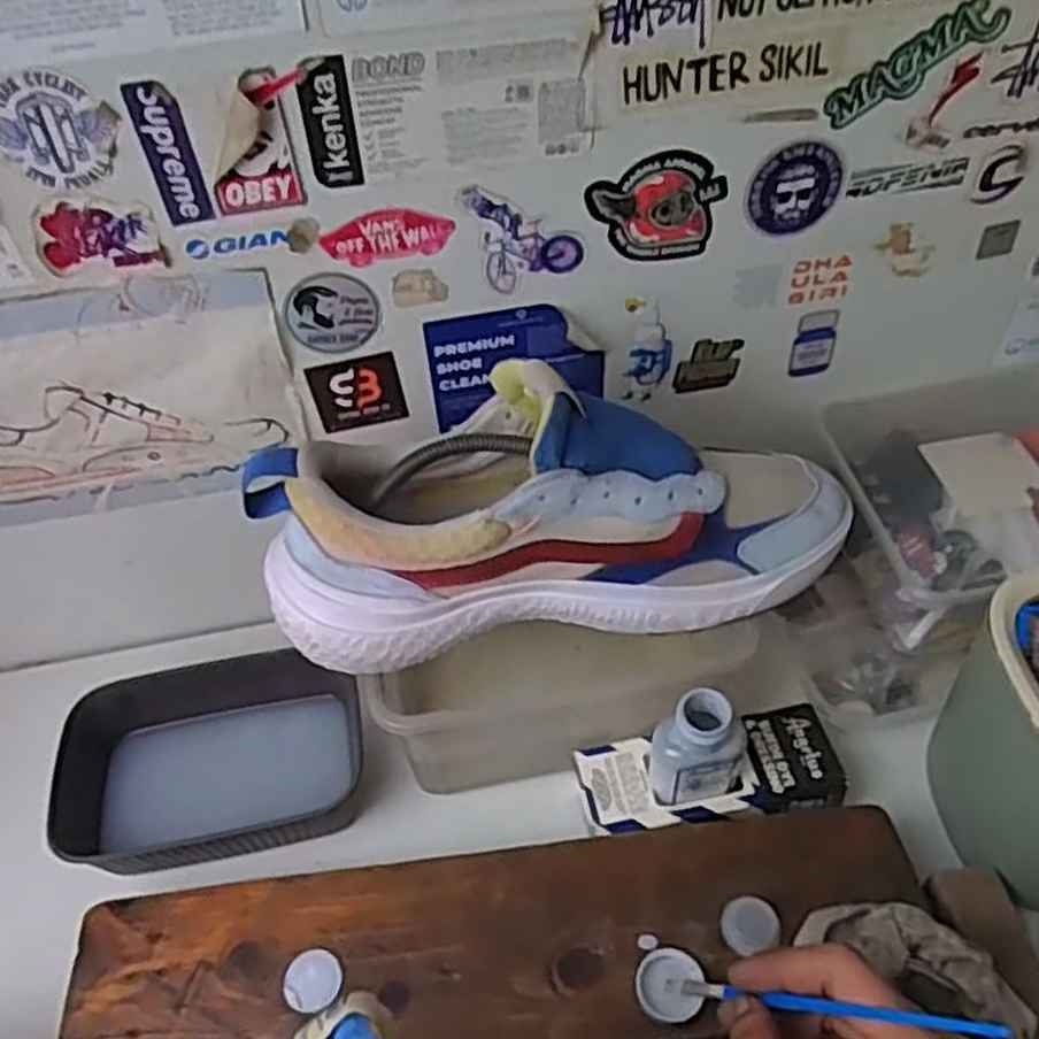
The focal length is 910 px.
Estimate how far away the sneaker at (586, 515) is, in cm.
45.2
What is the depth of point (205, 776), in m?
0.51
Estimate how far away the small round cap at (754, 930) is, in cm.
43.8
